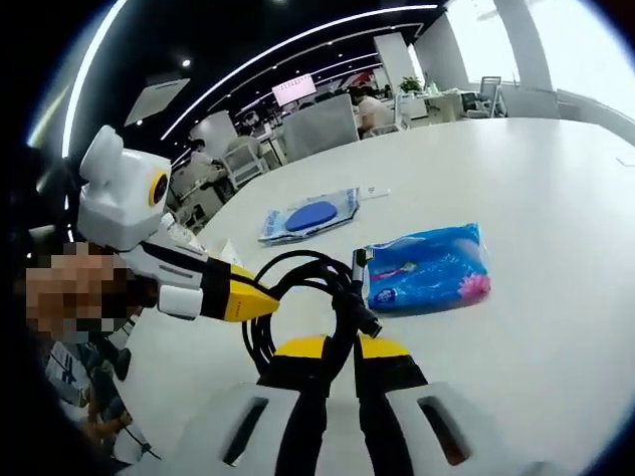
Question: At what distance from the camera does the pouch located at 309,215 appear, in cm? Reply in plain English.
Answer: The distance from the camera to the pouch located at 309,215 is 43.7 cm.

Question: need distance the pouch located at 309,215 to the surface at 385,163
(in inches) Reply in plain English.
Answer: The distance of the pouch located at 309,215 from the surface at 385,163 is about 11.9 in.

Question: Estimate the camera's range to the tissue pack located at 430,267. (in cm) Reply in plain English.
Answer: The tissue pack located at 430,267 appears at a camera distance of 20.1 cm.

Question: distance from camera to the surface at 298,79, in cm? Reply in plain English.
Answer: The surface at 298,79 lies at roughly 247.9 cm from the camera.

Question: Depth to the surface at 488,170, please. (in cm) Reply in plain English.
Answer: Looking through the camera, the surface at 488,170 is about 34.3 cm away.

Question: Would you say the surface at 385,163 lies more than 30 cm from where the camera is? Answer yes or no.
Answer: yes

